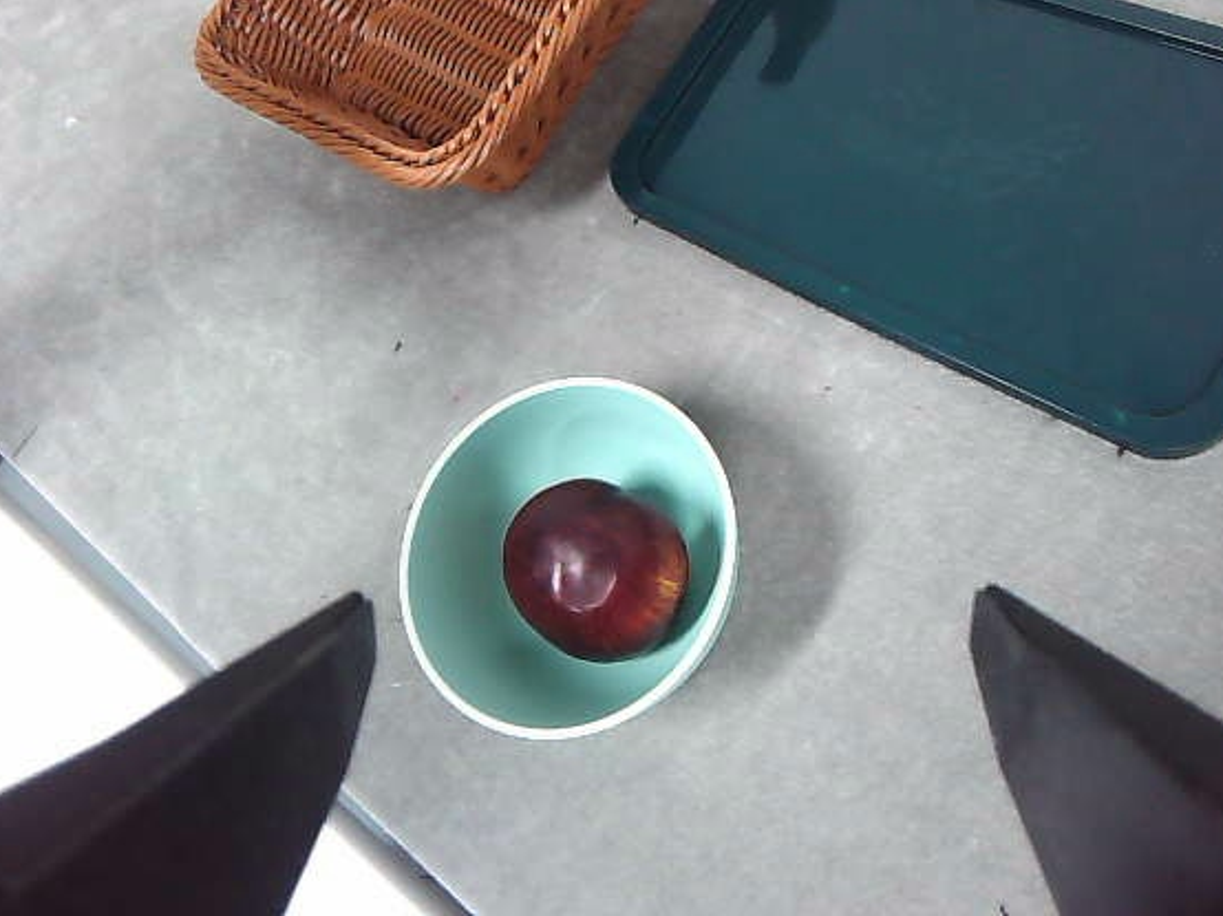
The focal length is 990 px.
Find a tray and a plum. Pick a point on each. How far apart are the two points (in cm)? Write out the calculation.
Tray: pixel (1009, 188), depth ~ 38.3 cm
Plum: pixel (594, 566), depth ~ 32.6 cm
Gap across the image ~ 20.5 cm
Depth gap = 38.3 - 32.6 = 5.7 cm
Straight-line distance = sqrt(gap across the image**2 + depth gap**2) = sqrt(20.5**2 + 5.7**2) = 21.3 cm
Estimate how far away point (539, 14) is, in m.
0.48
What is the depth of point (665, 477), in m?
0.37
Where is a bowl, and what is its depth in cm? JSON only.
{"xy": [458, 654], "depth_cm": 35.2}
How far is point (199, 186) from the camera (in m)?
0.53
